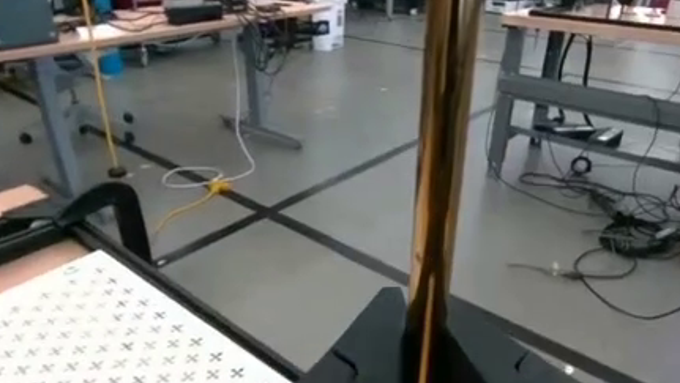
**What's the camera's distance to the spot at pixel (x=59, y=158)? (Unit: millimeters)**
It's 2486 millimeters away.

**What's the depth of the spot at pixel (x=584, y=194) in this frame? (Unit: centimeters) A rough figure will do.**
It's about 250 centimeters away.

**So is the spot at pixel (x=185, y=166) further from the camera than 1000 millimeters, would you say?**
Yes.

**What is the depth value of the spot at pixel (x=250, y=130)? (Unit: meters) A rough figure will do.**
The depth is 3.16 meters.

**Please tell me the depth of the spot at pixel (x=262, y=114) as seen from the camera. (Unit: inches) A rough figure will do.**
About 126 inches.

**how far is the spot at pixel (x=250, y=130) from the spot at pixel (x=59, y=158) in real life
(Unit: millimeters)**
I'd say 1066 millimeters.

